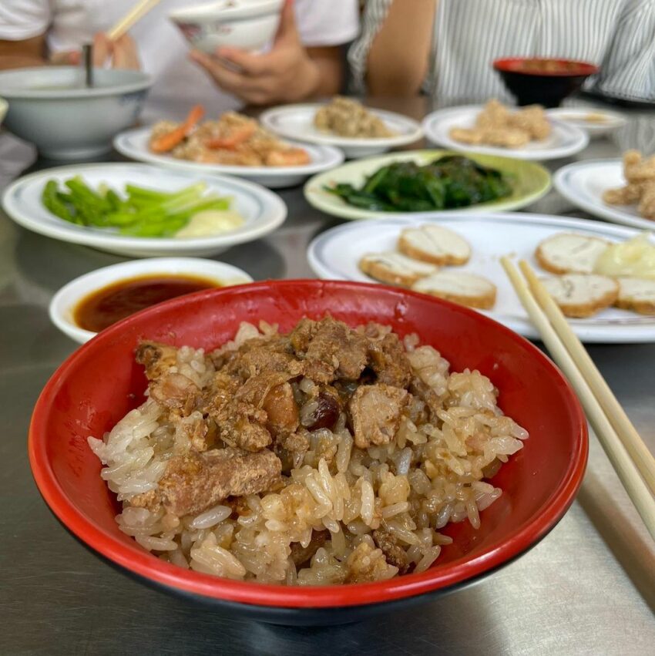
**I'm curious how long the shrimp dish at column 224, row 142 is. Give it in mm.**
My estimate is 108 mm.

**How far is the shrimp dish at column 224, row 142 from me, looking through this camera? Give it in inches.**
26.4 in from the camera.

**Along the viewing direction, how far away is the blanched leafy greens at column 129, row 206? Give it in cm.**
About 58.3 cm.

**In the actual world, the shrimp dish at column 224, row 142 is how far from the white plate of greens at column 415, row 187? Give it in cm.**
Roughly 14.0 cm in a straight line.

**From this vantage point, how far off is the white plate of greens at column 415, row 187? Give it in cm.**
Somewhere near 62.2 cm.

